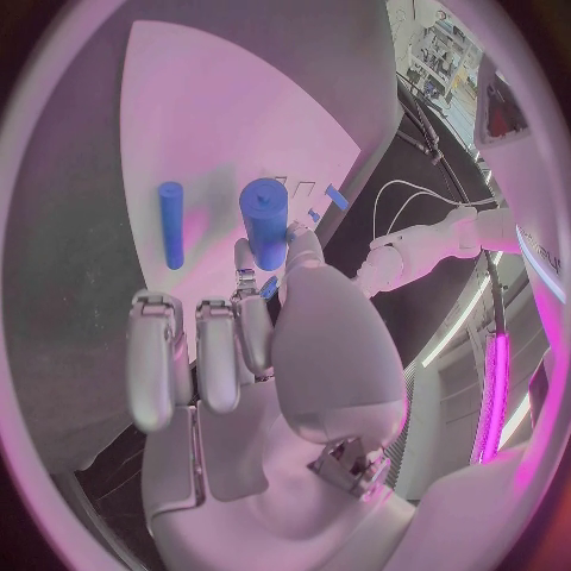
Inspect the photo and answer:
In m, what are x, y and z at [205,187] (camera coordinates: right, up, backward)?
(-0.053, 0.055, -0.098)

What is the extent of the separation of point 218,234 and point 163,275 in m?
0.06

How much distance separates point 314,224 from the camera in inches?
14.24

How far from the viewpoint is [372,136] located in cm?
27.9

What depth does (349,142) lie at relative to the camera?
21.7 centimetres

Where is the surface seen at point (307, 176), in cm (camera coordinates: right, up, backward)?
(3.7, 11.7, -19.6)

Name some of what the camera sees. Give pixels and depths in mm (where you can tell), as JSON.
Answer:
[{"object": "thinner blue peg", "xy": [171, 223], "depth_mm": 79}, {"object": "stubby blue cylinder", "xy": [265, 220]}]

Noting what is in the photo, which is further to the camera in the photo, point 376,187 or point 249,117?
point 376,187

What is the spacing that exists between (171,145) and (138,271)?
0.259 feet

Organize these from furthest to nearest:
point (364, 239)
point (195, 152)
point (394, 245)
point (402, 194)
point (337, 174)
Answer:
point (364, 239)
point (402, 194)
point (394, 245)
point (337, 174)
point (195, 152)

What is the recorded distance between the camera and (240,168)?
11.2cm

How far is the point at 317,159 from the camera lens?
0.19 m

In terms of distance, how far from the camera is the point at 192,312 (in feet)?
0.62

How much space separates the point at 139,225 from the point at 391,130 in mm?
669

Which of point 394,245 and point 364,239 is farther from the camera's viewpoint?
point 364,239

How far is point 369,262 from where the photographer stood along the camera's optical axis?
346mm

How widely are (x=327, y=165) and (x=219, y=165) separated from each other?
189mm

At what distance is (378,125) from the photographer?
26.2 cm
